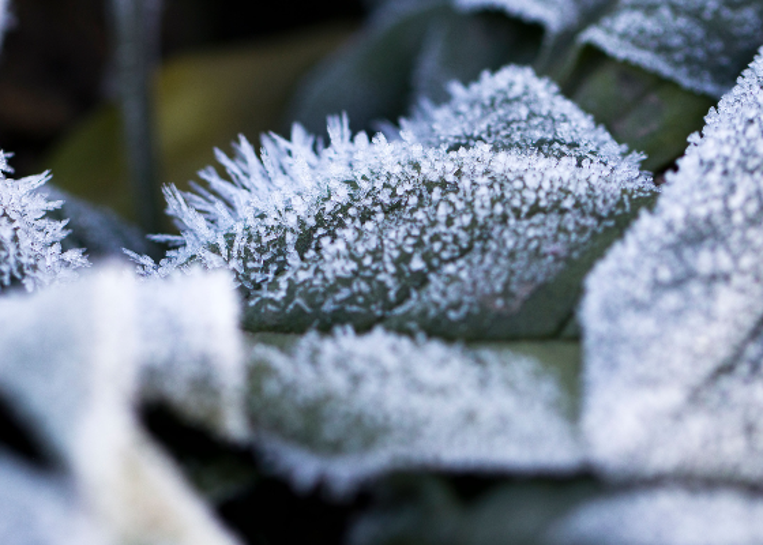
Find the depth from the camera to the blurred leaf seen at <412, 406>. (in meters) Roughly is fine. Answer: 0.10 meters
